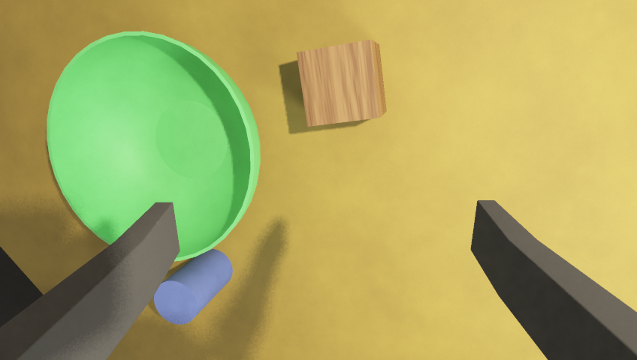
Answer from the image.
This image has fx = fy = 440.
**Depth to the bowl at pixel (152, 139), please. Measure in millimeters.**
438mm.

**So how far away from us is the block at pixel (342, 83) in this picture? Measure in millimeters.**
329mm.

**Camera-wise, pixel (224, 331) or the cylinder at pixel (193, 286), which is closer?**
The cylinder at pixel (193, 286).

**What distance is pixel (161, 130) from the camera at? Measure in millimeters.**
434mm.

